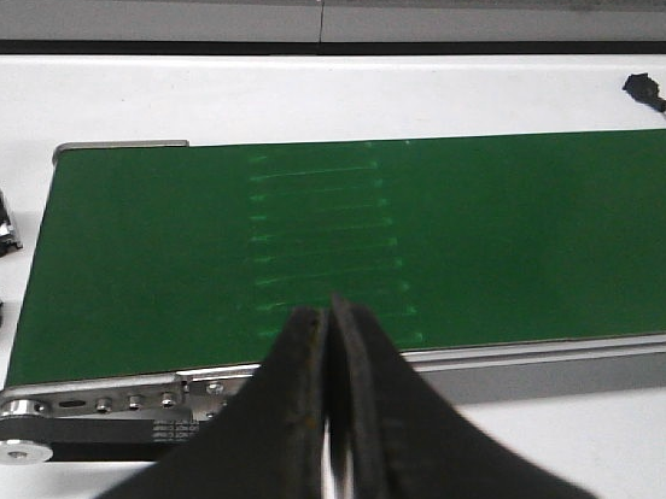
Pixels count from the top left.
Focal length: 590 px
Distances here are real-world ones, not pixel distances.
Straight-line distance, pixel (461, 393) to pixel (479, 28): 348 millimeters.
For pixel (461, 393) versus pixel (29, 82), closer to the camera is pixel (461, 393).
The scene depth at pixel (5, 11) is 479 millimeters.
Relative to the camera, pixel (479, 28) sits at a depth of 542 millimeters.
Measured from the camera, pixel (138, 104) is 481 millimeters away.
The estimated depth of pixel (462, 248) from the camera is 336 millimeters.
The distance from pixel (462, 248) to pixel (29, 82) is 385 millimeters.
